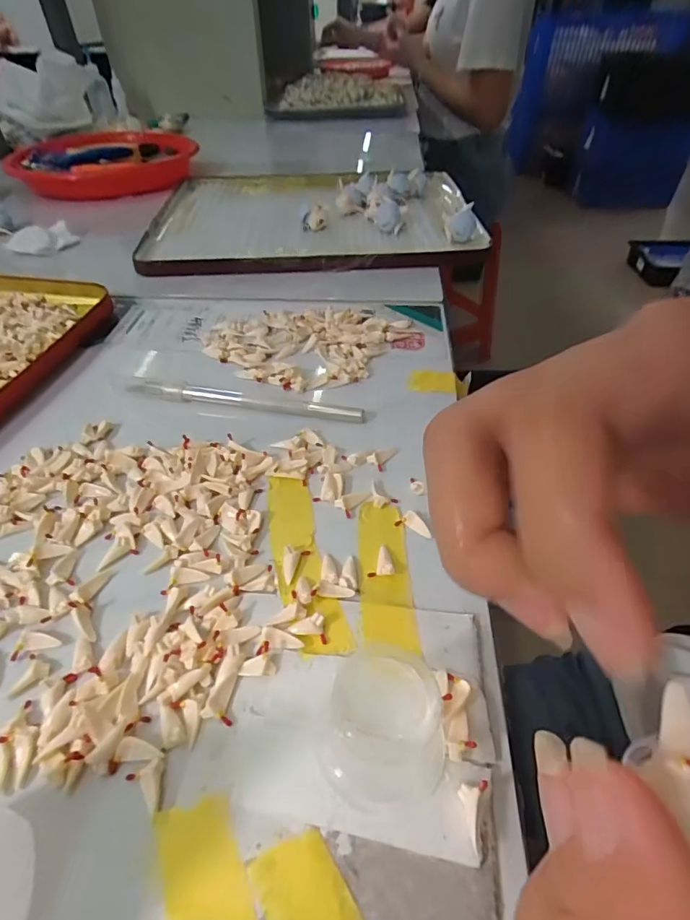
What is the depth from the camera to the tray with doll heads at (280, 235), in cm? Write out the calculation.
Edges: (136, 247), (492, 240)
True span parallel to the image plane ≈ 35.4 cm
Apparent span = √((492 − 136)² + (247 − 240)²) = 356 px
Focal length ≈ 480 px
Distance from the camera = focal length × true span / apparent span = 480 × 35.4 / 356 = 47.7 cm
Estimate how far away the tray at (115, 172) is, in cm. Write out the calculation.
Edges: (2, 166), (194, 157)
True span parallel to the image plane ≈ 24.1 cm
Apparent span = √((194 − 2)² + (166 − 157)²) = 192 px
Distance from the camera = focal length × true span / apparent span = 480 × 24.1 / 192 = 60.2 cm
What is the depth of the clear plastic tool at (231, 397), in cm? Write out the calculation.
Edges: (126, 384), (365, 419)
True span parallel to the image plane ≈ 13.7 cm
Apparent span = √((365 − 126)² + (419 − 384)²) = 242 px
Distance from the camera = focal length × true span / apparent span = 480 × 13.7 / 242 = 27.2 cm
